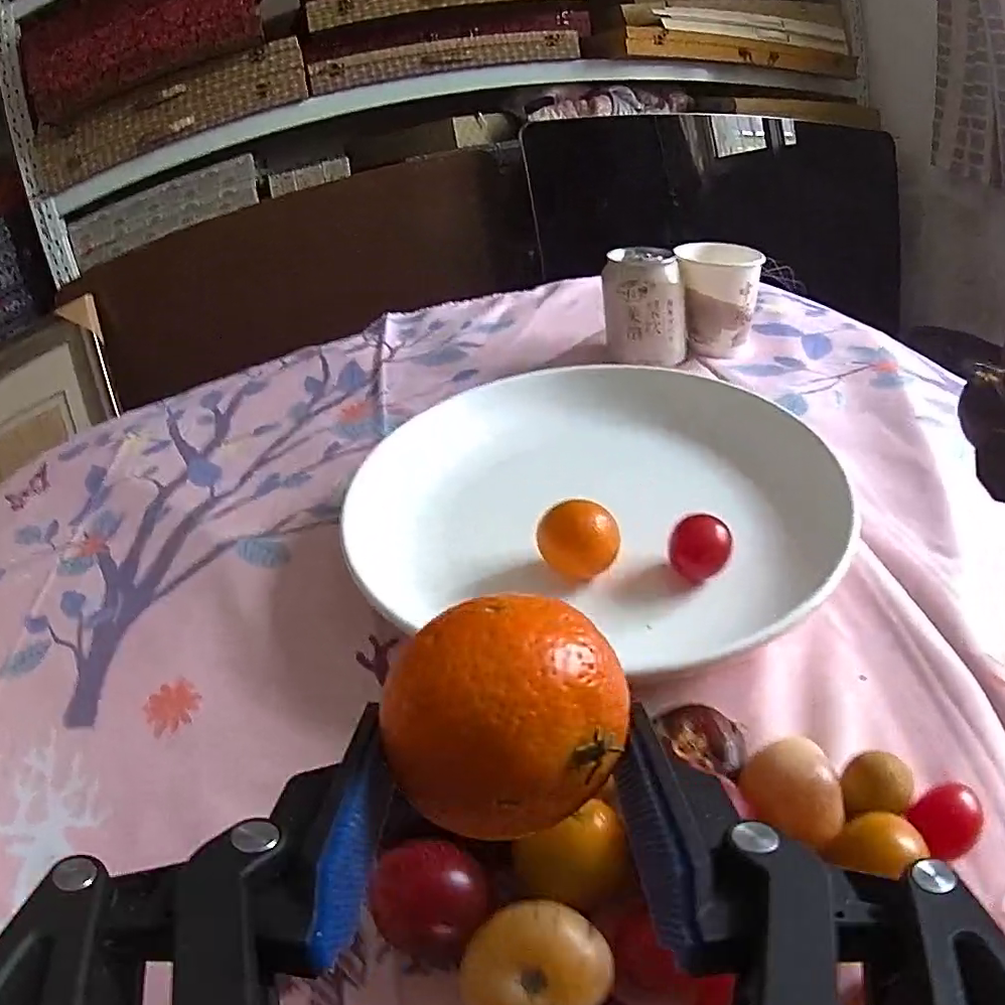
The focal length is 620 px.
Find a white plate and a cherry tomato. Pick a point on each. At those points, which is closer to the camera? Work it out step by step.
White plate: pixel (795, 469), depth ≈ 30.7 cm
Cherry tomato: pixel (701, 547), depth ≈ 26.0 cm
Compare the depths: 26.0 < 30.7
Answer: cherry tomato
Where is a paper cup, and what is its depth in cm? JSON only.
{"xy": [721, 298], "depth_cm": 42.7}
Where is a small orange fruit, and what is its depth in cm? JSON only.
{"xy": [578, 537], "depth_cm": 27.0}
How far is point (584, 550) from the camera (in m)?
0.271
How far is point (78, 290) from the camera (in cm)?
89.7
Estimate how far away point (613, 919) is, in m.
0.163
